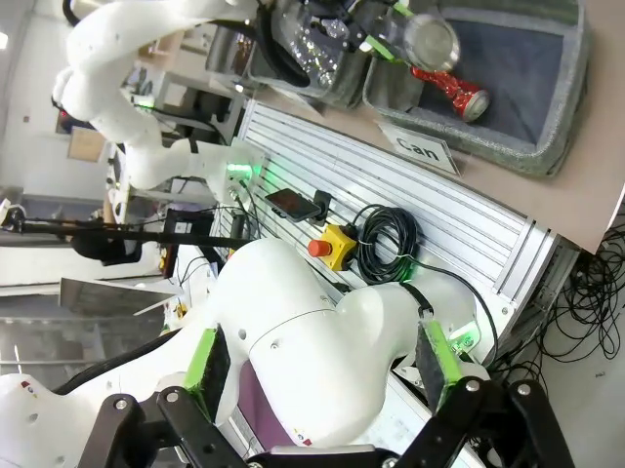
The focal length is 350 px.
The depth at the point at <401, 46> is 314 mm.
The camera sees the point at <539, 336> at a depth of 1068 mm.
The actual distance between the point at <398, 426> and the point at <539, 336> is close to 830 mm.
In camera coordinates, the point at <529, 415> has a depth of 77 mm.
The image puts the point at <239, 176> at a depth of 1064 mm.
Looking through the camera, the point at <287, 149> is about 982 mm away.
